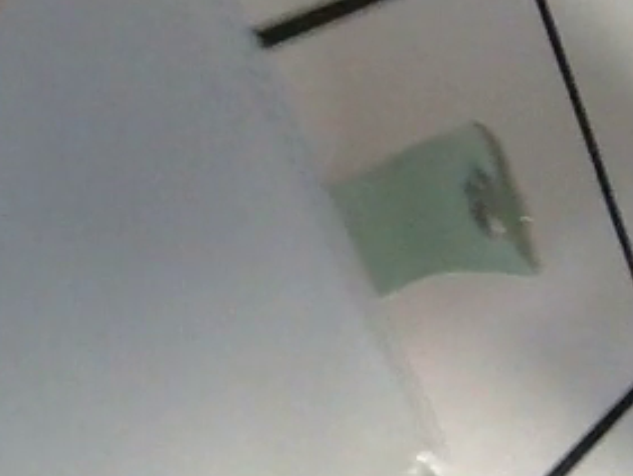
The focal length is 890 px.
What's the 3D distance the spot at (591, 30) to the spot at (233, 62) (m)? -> 0.109
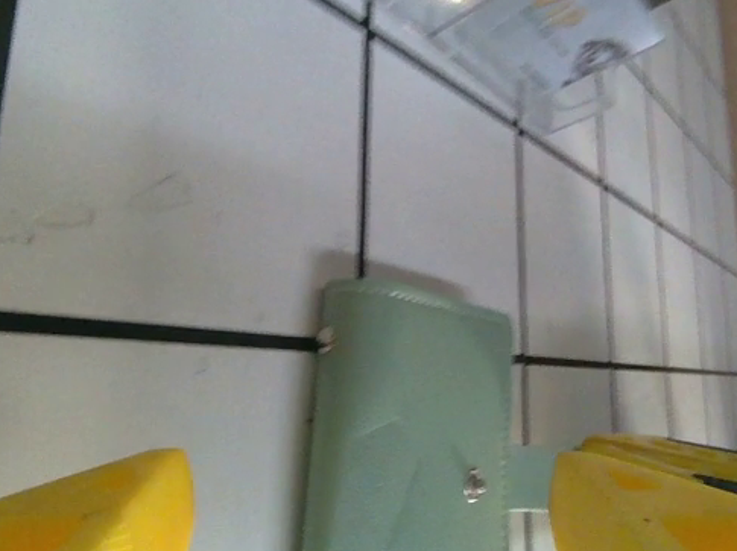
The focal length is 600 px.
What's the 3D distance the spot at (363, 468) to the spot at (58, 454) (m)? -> 0.071
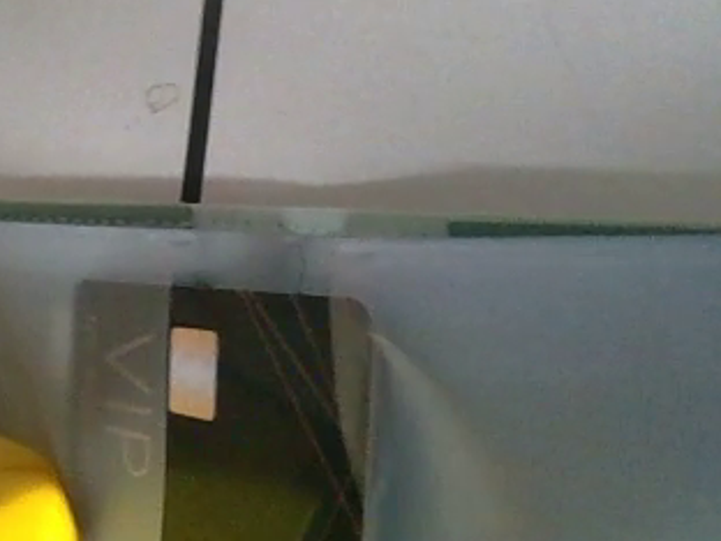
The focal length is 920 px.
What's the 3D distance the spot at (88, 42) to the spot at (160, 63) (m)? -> 0.017
